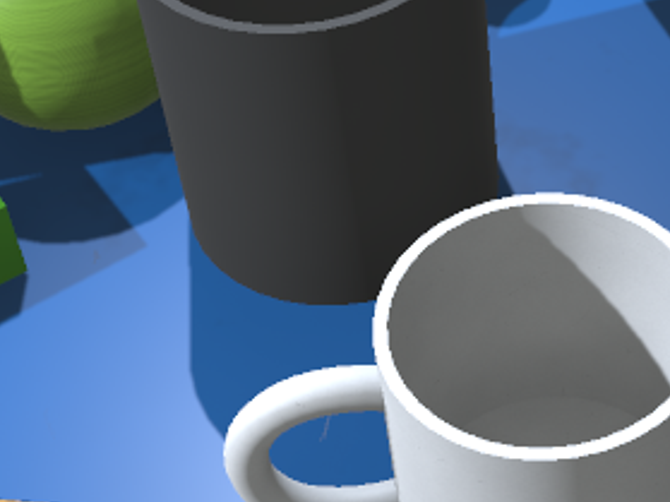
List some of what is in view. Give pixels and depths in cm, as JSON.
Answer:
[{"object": "mug", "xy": [330, 102], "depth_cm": 47.6}]

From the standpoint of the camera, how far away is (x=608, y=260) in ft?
1.486

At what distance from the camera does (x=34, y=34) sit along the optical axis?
21.11 inches

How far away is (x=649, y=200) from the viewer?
0.543 m

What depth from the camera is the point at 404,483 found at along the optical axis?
1.445 feet

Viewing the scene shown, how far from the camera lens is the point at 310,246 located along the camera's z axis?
0.514m

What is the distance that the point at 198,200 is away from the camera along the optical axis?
0.528 m

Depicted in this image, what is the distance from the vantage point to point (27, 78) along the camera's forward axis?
0.543 metres

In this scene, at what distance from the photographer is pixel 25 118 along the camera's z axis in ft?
1.839
